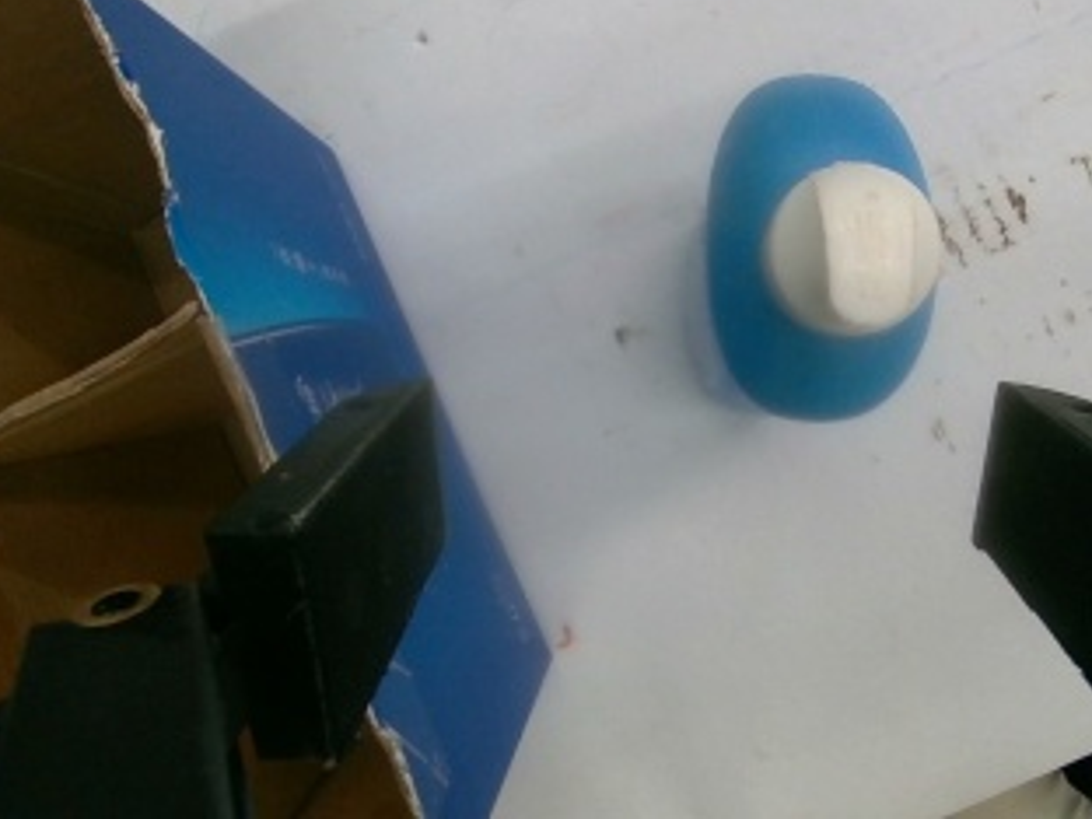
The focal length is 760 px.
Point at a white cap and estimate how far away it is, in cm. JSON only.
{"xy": [852, 250], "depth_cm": 13.5}
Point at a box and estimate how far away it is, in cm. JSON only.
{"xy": [145, 295], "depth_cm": 32.0}
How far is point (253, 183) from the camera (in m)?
0.226
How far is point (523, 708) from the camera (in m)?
0.272
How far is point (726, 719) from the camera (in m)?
0.339
